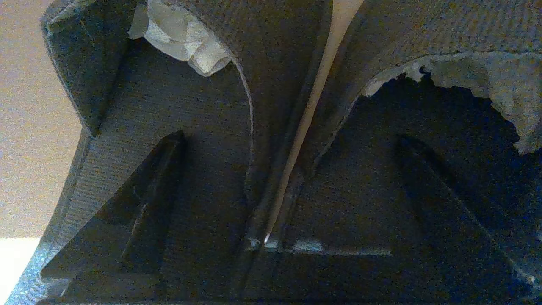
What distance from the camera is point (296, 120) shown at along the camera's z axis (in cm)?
10.2

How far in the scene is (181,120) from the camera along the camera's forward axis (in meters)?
0.095

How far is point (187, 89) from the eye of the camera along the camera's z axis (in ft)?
0.309

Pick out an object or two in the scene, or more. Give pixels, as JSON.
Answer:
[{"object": "slippers", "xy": [203, 127]}]

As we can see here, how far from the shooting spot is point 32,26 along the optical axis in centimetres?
13.8

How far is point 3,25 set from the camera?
13.9cm
